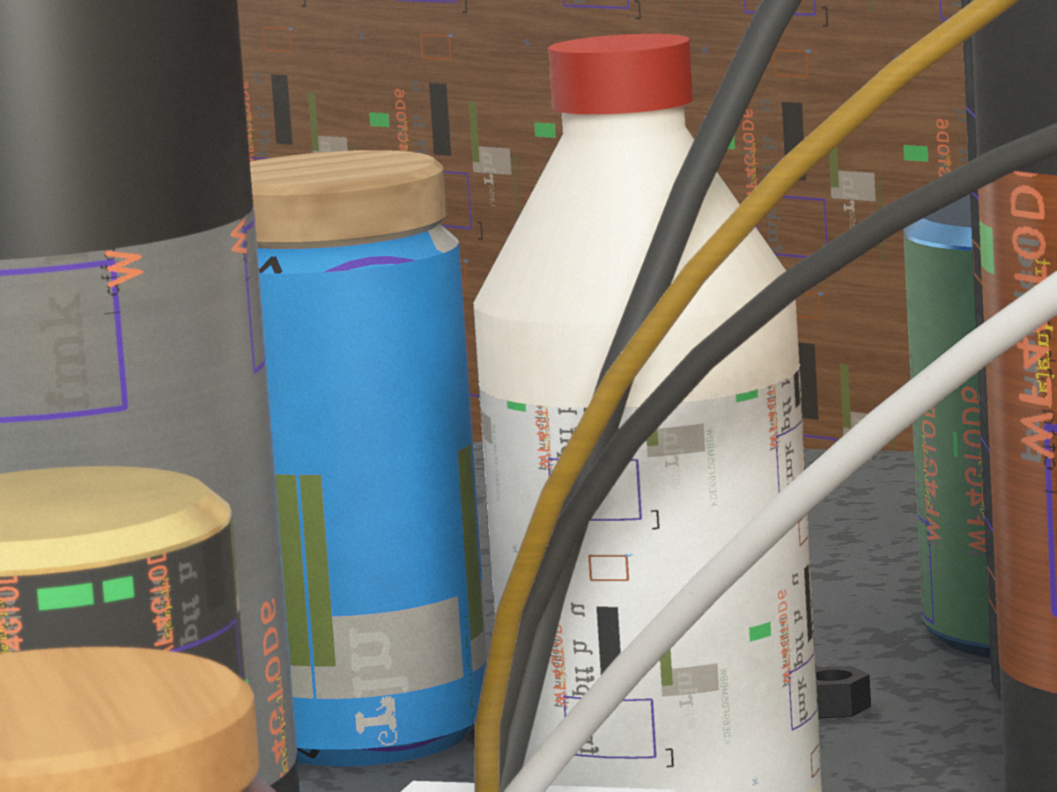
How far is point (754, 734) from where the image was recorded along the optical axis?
0.897 m

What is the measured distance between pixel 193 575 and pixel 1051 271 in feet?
0.716

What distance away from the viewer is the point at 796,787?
0.908 m

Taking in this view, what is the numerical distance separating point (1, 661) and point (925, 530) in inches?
16.90

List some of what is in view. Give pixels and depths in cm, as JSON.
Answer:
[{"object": "jar", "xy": [371, 453], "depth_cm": 98.5}]

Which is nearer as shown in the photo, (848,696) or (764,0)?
(764,0)

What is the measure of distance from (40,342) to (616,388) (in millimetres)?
116

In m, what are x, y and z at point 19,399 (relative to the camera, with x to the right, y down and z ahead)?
(-0.098, 0.001, 0.814)

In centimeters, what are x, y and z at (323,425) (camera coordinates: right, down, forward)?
(-4.8, 0.7, 98.3)

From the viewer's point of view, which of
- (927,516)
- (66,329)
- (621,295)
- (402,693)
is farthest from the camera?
(927,516)

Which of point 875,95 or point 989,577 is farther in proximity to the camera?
point 989,577

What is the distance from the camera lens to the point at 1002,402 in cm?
88.4

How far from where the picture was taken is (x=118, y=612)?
2.369ft

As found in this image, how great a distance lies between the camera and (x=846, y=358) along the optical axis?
4.933 metres

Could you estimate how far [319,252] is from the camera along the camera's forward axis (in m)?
0.979

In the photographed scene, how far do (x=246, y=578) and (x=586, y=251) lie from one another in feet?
0.335

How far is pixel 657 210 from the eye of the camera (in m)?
0.882

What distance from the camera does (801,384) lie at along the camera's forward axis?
16.364ft
